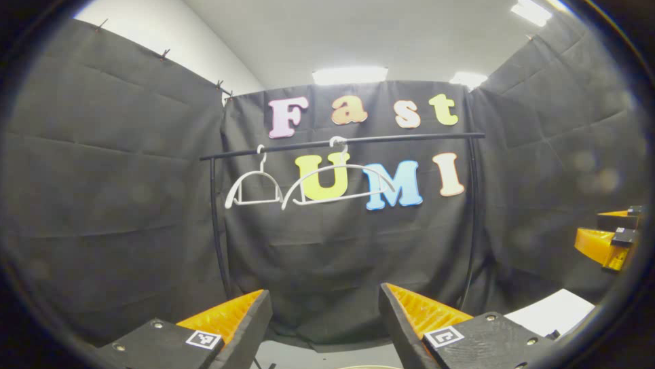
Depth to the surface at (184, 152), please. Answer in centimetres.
108 centimetres.

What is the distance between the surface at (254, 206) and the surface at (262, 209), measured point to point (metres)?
0.05 metres.

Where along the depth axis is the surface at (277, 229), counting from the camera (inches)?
49 inches.

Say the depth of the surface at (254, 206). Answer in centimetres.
128 centimetres.

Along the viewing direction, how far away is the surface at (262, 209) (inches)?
50 inches.

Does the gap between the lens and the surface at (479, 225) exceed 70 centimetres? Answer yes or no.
Yes.

